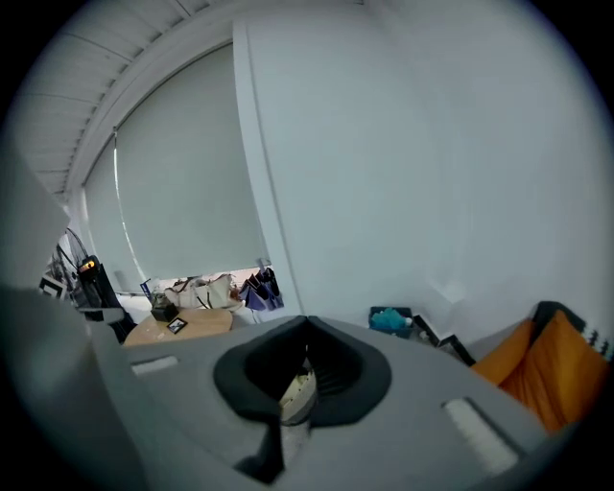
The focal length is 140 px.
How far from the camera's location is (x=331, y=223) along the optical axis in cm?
71.7

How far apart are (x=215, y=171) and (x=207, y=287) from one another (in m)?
0.766

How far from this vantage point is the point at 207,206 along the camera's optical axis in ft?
2.845

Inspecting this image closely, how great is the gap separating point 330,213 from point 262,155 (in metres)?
0.433

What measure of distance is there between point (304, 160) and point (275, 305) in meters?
0.827

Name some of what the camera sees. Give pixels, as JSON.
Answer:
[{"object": "basket", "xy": [297, 389]}]

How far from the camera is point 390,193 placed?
658 mm

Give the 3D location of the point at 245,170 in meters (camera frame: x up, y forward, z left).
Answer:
(0.457, 0.793, 0.379)

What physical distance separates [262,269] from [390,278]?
32.12 inches

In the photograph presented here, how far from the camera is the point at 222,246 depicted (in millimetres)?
953

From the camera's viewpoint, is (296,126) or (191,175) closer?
(296,126)

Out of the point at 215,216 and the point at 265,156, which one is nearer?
the point at 265,156

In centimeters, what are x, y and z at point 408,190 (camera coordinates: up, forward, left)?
(28.7, 64.8, -52.8)

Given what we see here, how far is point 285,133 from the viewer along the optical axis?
59.1 centimetres

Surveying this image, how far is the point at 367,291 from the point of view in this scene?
832mm

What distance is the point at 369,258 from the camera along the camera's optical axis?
0.767m

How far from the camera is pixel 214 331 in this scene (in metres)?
0.666

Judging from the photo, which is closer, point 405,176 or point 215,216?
point 405,176
